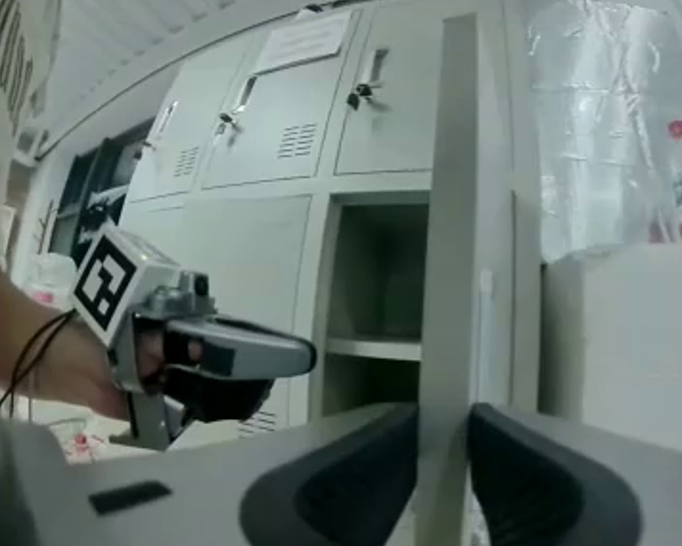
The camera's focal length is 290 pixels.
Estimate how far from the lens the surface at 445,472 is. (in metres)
0.098 m

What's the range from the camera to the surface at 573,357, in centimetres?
21.8 cm

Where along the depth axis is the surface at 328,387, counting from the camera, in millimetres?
423 mm

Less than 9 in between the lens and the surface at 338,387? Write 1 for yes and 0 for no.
0

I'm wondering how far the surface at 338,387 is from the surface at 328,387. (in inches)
1.1 in

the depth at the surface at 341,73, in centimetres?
47.6 cm

